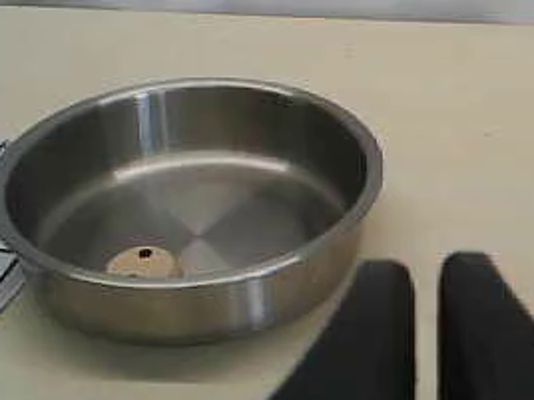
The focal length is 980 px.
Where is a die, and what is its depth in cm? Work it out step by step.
Position in the image: (144, 259)
Endpoints: (115, 258), (178, 262)
Size in pixels = sqrt((178 - 115)^2 + (262 - 258)^2) = 63 px
Real size: about 2.7 cm
Distance from the camera = focal length * real size / size in pixels = 980 * 2.7 / 63 = 42.0 cm
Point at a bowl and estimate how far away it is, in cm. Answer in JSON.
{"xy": [212, 303], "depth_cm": 39.1}
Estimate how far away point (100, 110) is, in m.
0.511
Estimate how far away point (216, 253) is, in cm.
46.9
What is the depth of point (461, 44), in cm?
69.2
